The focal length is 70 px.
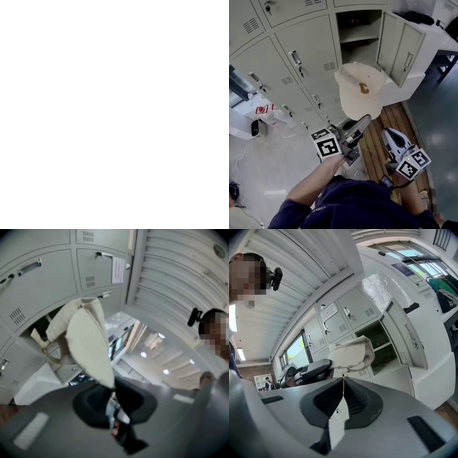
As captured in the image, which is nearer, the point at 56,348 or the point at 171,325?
the point at 56,348

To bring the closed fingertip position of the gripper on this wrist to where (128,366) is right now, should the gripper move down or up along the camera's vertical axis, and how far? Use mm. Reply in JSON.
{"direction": "down", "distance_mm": 1890}

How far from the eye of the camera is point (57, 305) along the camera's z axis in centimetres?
26.4

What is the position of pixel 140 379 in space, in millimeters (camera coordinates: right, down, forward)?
(2173, 3030, 5101)

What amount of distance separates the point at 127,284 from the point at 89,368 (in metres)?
1.702

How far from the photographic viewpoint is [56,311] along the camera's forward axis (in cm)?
53.6

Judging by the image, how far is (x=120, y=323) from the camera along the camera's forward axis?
1.986 metres

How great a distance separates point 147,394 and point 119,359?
5935 mm

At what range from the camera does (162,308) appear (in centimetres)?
121.3

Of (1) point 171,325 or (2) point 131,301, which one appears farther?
(2) point 131,301

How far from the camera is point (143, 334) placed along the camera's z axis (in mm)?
4611

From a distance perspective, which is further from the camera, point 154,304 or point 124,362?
point 124,362

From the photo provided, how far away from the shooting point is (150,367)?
18.059ft

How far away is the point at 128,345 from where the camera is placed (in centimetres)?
576.7

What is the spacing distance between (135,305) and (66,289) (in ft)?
5.533

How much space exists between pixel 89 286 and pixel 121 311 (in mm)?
1462

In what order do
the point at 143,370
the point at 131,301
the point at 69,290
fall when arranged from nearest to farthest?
the point at 69,290
the point at 131,301
the point at 143,370

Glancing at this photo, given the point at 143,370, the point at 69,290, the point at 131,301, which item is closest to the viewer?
the point at 69,290

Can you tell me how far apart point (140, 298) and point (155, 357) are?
5226mm

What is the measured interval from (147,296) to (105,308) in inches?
51.65

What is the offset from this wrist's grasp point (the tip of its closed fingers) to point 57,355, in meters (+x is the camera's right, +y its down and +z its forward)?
(-0.414, 0.031, 0.287)

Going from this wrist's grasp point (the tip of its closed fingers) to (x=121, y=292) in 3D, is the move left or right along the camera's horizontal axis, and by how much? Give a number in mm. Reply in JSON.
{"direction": "right", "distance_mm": 64}

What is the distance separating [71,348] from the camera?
63 millimetres

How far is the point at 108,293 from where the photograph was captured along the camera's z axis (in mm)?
482

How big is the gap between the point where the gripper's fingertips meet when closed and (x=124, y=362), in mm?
5887

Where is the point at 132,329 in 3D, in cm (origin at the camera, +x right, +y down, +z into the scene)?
(127.2, -98.8, 459.0)

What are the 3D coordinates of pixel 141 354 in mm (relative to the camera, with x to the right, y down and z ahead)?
(2402, 990, 5827)
